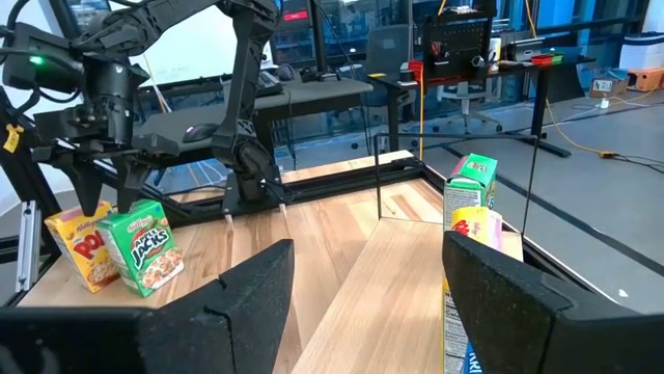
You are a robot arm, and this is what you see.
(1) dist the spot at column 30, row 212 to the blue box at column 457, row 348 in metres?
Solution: 0.71
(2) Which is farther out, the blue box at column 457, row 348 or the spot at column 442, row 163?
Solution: spot at column 442, row 163
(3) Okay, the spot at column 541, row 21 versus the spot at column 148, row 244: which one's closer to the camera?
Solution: spot at column 148, row 244
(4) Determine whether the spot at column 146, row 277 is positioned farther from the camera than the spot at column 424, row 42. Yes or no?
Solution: no
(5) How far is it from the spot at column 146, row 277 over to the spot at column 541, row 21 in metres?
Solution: 5.06
